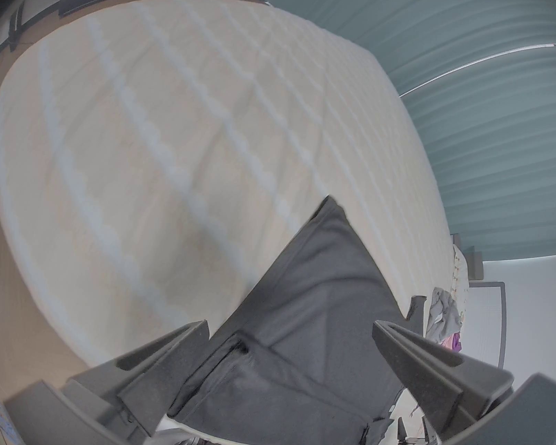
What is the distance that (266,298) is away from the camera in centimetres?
16.9

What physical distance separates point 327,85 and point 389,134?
29.1 cm

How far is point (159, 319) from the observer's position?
11.9 centimetres

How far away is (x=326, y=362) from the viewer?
0.193 meters

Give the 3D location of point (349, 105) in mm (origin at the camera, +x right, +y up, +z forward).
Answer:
(159, 274, 356)

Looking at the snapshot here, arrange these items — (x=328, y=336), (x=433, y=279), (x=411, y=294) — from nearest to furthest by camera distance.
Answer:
(x=328, y=336), (x=411, y=294), (x=433, y=279)

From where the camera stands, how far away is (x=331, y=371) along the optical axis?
7.58 inches

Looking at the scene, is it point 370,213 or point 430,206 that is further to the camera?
point 430,206

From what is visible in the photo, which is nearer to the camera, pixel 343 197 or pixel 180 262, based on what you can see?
pixel 180 262

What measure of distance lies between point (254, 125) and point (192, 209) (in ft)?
0.410

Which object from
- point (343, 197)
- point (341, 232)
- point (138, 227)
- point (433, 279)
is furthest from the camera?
point (433, 279)

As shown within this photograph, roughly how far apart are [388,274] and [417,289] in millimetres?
219

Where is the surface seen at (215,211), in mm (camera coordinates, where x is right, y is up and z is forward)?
(-58, 10, 163)

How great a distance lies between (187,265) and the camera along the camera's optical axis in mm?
141

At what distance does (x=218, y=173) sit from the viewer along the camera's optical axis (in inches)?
6.66

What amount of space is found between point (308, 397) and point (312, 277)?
0.156 m

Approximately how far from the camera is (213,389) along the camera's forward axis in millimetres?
120

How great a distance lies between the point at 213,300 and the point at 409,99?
1640 mm

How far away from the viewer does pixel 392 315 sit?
0.300 metres

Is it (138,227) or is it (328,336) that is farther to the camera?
(328,336)

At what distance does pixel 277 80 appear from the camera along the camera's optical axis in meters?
0.244

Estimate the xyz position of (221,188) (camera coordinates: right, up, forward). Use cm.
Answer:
(-5.5, 3.3, 16.9)

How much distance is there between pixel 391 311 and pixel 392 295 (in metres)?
0.034
